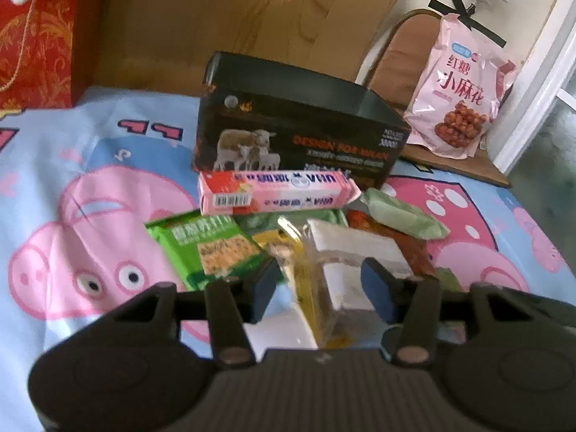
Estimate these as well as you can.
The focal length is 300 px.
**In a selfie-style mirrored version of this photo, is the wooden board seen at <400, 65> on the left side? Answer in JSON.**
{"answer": "yes"}

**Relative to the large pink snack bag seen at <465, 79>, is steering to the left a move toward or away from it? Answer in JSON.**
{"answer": "away from"}

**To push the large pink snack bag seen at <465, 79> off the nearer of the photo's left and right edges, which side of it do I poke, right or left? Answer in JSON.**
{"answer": "left"}

